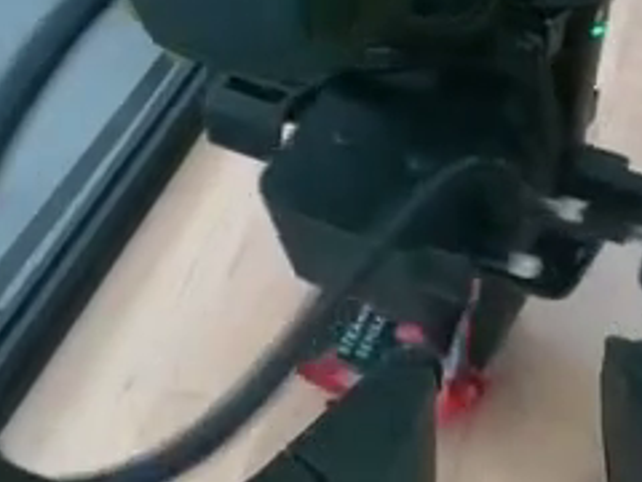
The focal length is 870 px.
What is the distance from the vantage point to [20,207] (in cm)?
205.7

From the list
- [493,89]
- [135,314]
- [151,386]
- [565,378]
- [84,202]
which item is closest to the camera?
[493,89]

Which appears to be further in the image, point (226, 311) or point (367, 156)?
point (226, 311)

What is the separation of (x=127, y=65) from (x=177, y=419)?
84.40 inches

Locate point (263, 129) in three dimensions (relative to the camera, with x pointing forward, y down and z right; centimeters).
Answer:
(27.1, -3.5, -1.7)

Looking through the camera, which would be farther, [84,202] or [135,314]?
[84,202]

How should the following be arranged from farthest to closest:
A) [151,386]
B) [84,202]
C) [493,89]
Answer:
[84,202] > [151,386] > [493,89]

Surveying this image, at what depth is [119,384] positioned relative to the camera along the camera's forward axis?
361 mm

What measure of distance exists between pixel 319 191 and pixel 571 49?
7.4 centimetres

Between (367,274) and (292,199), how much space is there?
2.5cm

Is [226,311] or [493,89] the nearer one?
[493,89]

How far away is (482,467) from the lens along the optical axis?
11.13 inches

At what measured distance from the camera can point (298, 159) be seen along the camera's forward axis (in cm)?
20.9

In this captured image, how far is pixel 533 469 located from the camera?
0.276m

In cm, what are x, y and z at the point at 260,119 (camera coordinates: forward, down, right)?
(27.1, -3.8, -1.8)

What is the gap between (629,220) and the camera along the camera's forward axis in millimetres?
226

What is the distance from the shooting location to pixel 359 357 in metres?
0.296

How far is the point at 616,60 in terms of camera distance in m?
0.394

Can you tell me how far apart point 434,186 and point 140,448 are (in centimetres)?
19.2

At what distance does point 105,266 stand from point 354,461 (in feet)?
1.147

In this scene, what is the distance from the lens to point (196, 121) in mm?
458

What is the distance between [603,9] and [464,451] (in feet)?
0.499

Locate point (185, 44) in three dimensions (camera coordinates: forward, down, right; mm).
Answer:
(164, -37, -25)
